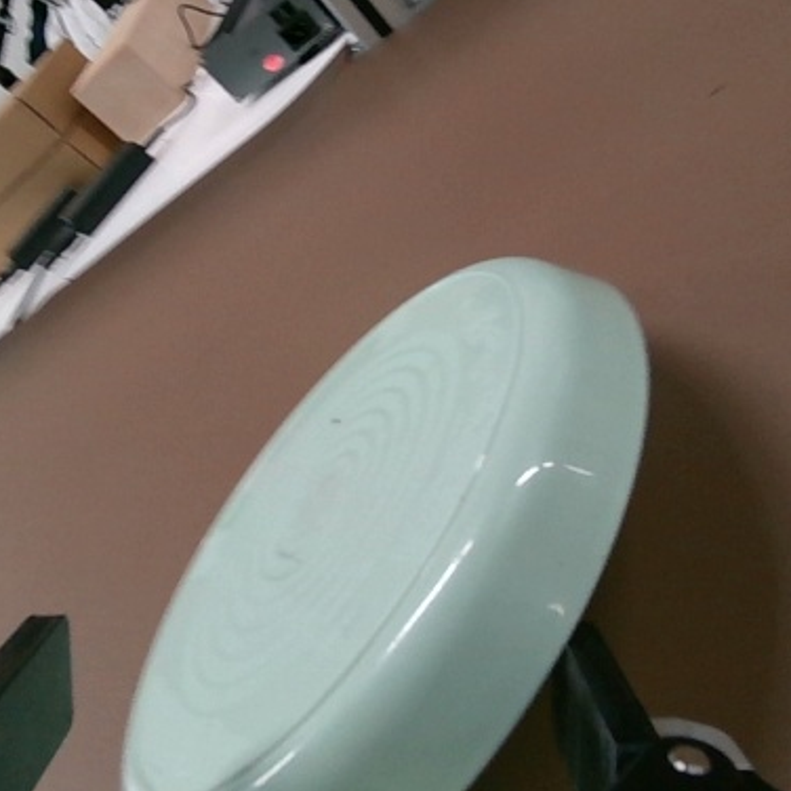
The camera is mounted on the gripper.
To grab the plate at x=400, y=531, do I steer left or right? right
From the wrist camera's point of view, how high or low is the plate at x=400, y=531 relative to the gripper's aim? Roughly is fine. 2cm up
